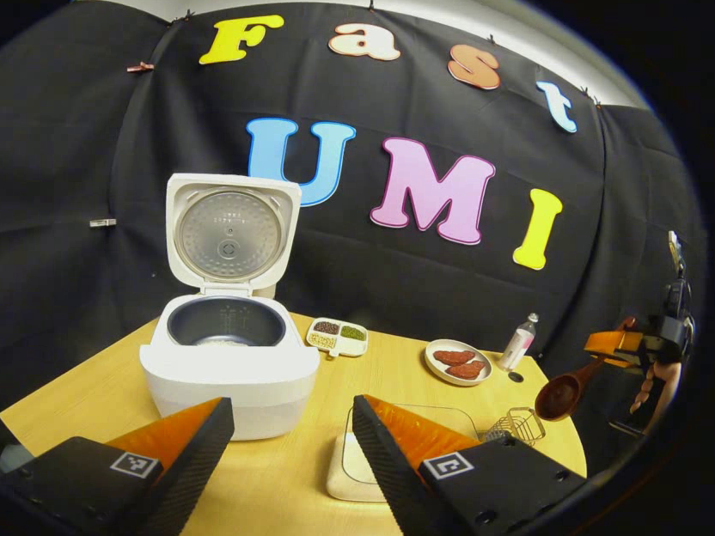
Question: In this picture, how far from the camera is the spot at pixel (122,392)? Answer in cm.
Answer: 30.3 centimeters.

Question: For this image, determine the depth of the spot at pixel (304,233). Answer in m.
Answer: 0.803 meters.

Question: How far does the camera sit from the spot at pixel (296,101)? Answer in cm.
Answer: 69.0 centimeters.

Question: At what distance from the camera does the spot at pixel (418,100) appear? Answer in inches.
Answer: 27.0 inches.

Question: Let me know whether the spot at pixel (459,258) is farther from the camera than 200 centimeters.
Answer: No.

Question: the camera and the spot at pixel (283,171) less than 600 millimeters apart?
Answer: No.

